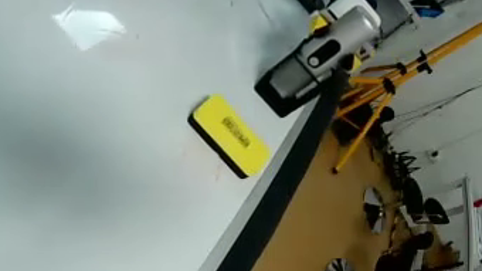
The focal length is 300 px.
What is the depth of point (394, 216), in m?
2.307
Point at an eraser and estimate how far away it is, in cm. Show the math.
Position in the image: (230, 135)
Opposite edges: (200, 103), (261, 170)
Size in pixels = √((261 − 200)² + (170 − 103)²) = 91 px
True size ≈ 11.4 cm
Depth = focal length × true size ÷ size in pixels = 300 × 11.4 ÷ 91 = 37.6 cm
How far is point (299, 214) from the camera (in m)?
1.583
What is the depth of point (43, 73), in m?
0.281
